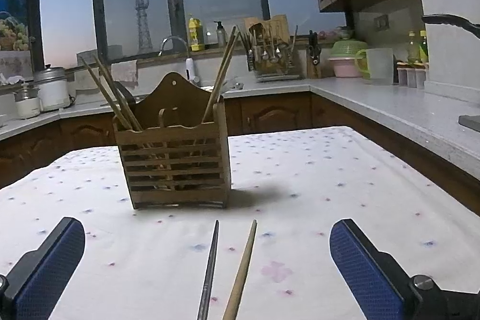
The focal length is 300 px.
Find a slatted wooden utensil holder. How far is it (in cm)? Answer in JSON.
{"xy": [176, 161], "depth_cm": 38.6}
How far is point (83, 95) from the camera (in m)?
2.119
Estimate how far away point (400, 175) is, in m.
0.366
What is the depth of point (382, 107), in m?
0.624
